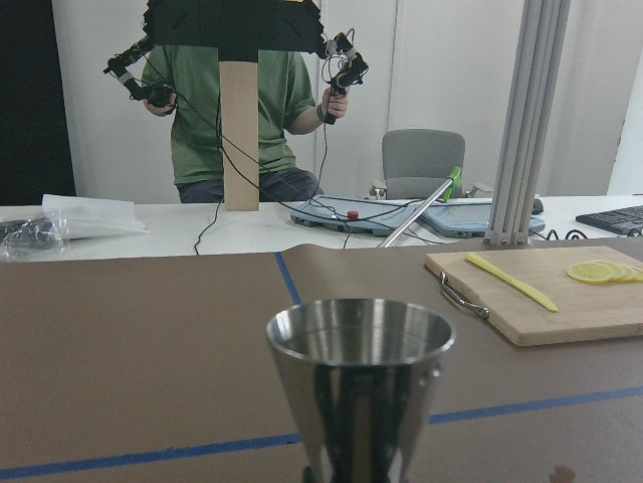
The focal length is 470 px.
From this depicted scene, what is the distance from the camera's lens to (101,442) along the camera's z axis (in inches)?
13.54

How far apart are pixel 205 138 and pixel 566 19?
3.965ft

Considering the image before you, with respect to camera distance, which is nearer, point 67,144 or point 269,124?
point 269,124

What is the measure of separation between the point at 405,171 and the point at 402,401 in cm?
235.4

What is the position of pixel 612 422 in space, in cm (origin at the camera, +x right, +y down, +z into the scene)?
(24.3, 14.9, 38.9)

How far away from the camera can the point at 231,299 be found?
22.51 inches

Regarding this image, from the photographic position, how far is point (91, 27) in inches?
85.34

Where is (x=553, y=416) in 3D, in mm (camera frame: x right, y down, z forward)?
(195, 145, 394)

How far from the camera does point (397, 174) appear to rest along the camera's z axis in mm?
2462

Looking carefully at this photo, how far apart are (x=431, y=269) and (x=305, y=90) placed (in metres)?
1.179

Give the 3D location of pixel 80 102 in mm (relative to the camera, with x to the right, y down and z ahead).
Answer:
(-1167, -687, 2257)

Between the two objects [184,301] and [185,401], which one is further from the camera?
[184,301]

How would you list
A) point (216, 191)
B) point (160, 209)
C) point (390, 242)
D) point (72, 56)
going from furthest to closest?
1. point (72, 56)
2. point (216, 191)
3. point (160, 209)
4. point (390, 242)

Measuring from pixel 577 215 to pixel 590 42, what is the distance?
5.132 ft

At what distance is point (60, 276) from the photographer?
612 mm

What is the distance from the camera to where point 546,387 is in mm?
431

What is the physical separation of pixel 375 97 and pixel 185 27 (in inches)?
65.64

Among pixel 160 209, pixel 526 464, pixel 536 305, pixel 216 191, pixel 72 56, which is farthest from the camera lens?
pixel 72 56

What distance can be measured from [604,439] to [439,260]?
343 millimetres

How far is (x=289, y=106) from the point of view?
5.544 feet

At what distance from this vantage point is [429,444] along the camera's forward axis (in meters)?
0.357

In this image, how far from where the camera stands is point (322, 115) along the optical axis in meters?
1.543
